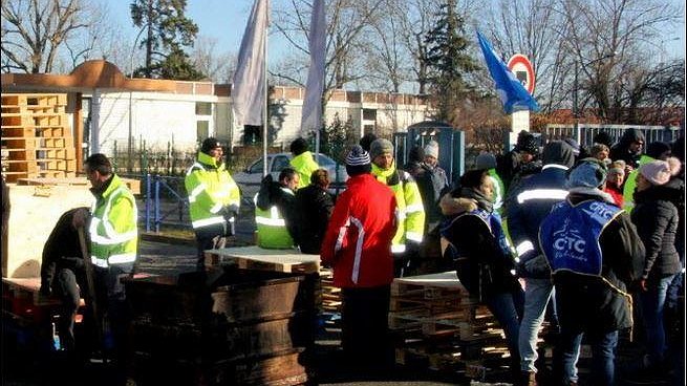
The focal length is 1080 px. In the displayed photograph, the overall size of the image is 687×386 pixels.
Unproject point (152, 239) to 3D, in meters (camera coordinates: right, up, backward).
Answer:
(-3.73, -0.91, -21.20)

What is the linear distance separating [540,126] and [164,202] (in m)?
9.12

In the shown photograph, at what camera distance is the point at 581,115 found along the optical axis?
98.6ft

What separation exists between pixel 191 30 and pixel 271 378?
67014 millimetres

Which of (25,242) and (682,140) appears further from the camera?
(25,242)

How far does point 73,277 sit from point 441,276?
3119mm

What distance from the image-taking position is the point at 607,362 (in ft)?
23.9

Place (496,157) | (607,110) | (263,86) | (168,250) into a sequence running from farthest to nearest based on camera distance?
1. (607,110)
2. (168,250)
3. (263,86)
4. (496,157)

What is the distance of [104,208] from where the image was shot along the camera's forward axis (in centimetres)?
863

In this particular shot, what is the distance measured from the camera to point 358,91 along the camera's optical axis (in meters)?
66.4

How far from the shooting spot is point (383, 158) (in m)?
9.74

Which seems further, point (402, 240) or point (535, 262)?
point (402, 240)

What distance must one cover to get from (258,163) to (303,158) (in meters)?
20.5

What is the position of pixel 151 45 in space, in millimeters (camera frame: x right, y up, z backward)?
(-12497, 9595, -70625)

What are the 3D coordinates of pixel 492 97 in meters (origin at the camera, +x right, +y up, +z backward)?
(6.61, 4.26, -48.12)

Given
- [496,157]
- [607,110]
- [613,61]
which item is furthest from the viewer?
[613,61]

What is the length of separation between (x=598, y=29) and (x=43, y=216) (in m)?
29.3

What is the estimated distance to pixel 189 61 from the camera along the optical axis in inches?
2854

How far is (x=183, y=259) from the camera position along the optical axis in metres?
18.1

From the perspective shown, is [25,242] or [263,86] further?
[263,86]

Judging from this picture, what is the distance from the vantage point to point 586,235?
23.2 feet

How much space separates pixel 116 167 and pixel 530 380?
104 ft

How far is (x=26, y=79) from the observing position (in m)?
20.2
